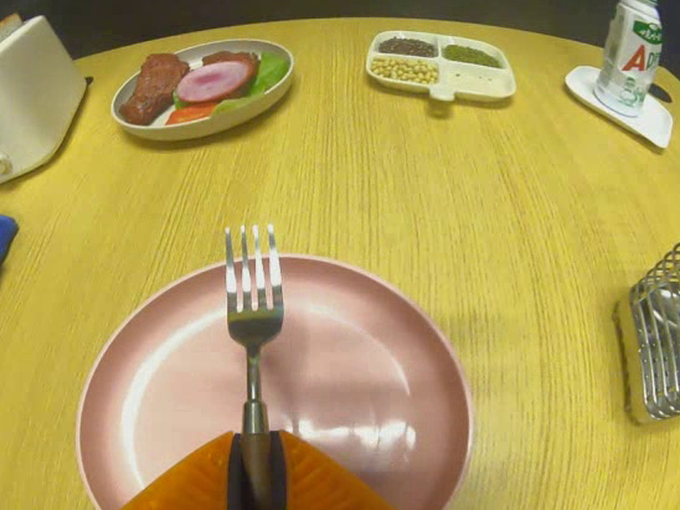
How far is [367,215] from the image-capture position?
0.282m

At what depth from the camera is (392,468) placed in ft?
0.562

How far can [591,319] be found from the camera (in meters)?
0.220

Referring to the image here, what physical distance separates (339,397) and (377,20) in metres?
0.597

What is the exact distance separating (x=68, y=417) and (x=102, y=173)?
26.4cm

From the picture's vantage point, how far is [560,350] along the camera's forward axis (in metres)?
0.211

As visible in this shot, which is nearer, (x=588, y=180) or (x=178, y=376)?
(x=178, y=376)

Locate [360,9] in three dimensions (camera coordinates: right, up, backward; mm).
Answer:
(54, 438, -527)

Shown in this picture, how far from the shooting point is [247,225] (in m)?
0.284

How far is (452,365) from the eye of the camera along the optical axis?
7.13 inches

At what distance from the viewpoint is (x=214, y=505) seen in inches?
3.23

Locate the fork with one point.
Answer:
[253,307]

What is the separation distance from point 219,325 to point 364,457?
0.116 meters

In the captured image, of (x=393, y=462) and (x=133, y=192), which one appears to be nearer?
(x=393, y=462)

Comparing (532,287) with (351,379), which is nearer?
(351,379)

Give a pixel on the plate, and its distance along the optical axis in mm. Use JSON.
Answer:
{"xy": [152, 398], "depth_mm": 194}

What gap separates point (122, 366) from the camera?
7.65 inches

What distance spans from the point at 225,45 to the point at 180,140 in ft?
0.624

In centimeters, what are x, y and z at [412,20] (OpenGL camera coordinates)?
(13.0, 40.5, -51.5)
